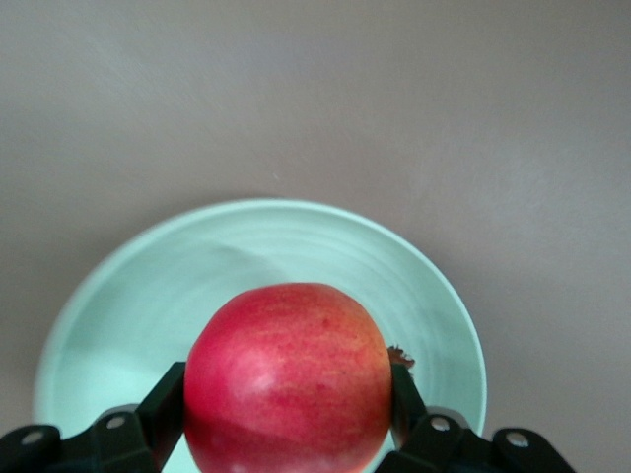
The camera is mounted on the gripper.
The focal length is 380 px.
The camera sees the pomegranate at (288,375) at a depth of 117 millimeters.
The camera sees the point at (163,371) at a depth of 203 millimeters.
The camera sees the point at (206,233) at a depth of 185 millimeters.
The camera sees the mint plate at (118,295) at a depth of 186 millimeters.
The camera sees the point at (20,151) at a depth of 188 millimeters.
